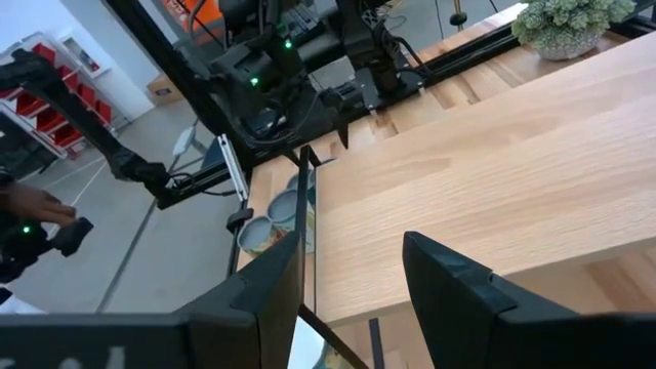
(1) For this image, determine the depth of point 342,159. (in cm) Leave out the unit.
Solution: 39.1
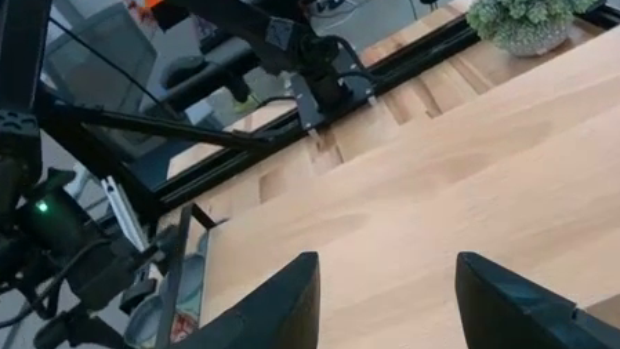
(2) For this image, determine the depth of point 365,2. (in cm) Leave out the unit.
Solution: 315.3
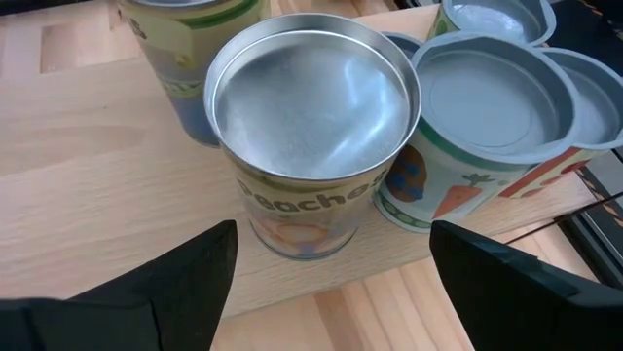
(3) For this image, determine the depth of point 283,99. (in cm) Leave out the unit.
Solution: 10.1
